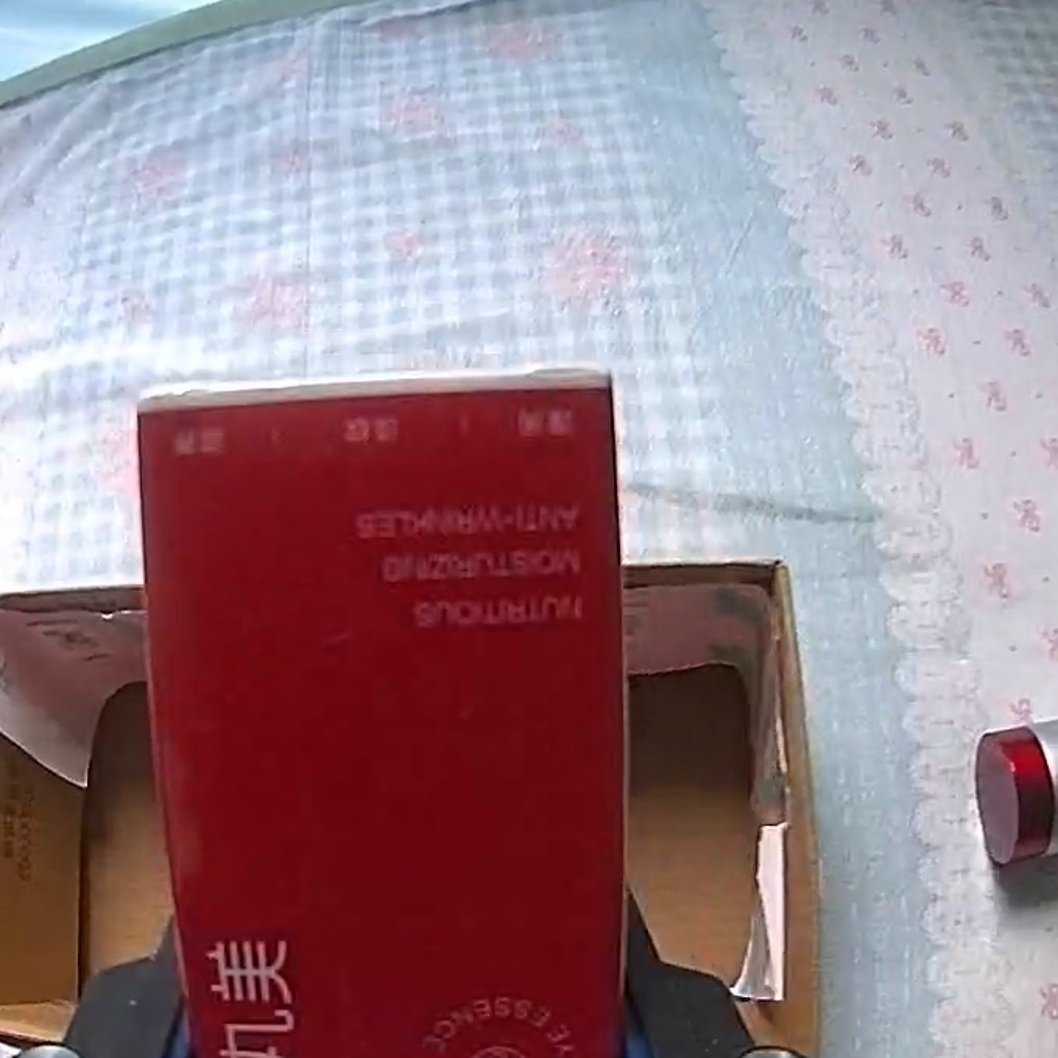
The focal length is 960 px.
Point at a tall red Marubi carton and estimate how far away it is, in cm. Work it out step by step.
Location: (385, 831)
Endpoints: (172, 874), (623, 853)
Size in pixels = sqrt((623 - 172)^2 + (874 - 853)^2) = 451 px
Physical size ≈ 3.9 cm
Depth = focal length * physical size / size in pixels = 960 * 3.9 / 451 = 8.3 cm
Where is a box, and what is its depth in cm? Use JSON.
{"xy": [798, 768], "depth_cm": 26.9}
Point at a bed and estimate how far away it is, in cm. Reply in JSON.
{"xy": [712, 208], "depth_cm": 44.2}
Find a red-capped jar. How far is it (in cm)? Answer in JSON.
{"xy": [1040, 792], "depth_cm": 29.0}
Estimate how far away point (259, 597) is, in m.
0.077
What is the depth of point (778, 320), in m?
0.414
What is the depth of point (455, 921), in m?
0.079
